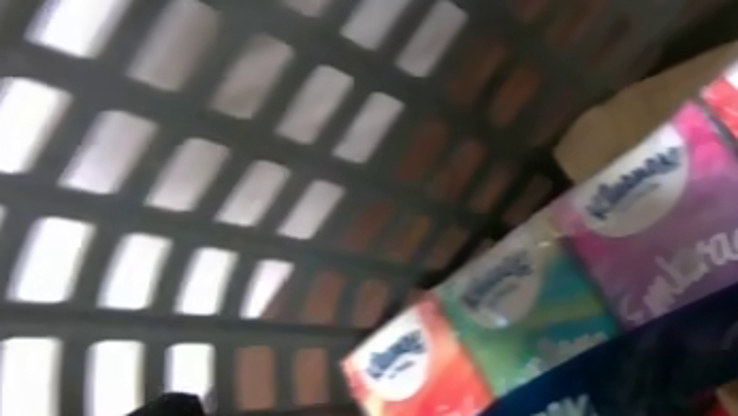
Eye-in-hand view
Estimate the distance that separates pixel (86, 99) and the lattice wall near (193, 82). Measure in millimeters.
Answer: 25 millimetres.
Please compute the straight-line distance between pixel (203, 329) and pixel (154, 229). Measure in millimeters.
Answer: 40 millimetres.
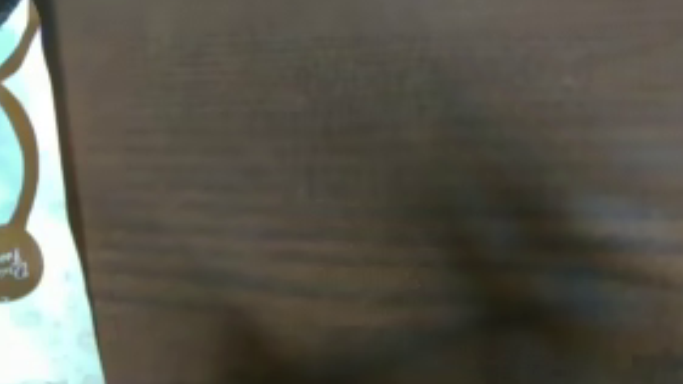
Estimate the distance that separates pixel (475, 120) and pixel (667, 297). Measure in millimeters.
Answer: 70 millimetres.
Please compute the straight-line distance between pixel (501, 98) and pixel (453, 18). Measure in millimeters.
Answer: 33 millimetres.
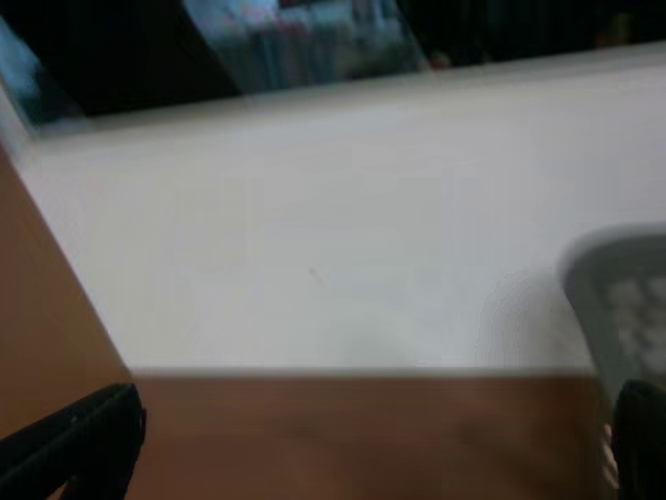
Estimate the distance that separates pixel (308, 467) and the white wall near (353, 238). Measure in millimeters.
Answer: 274 millimetres.
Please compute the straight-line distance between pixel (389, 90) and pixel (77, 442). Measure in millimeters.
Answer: 453 millimetres.
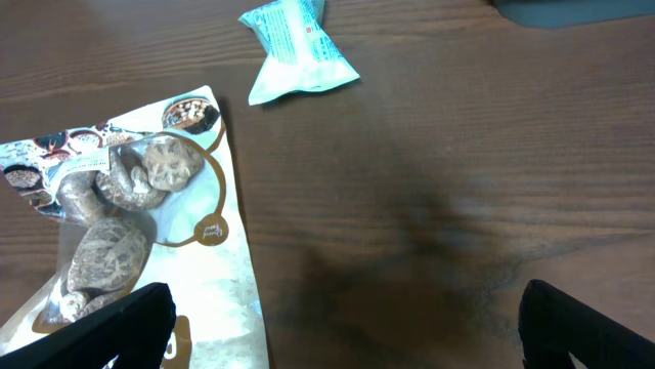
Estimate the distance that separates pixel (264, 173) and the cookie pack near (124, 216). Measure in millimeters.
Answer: 98 millimetres.
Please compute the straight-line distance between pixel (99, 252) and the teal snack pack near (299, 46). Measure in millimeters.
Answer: 197 millimetres.
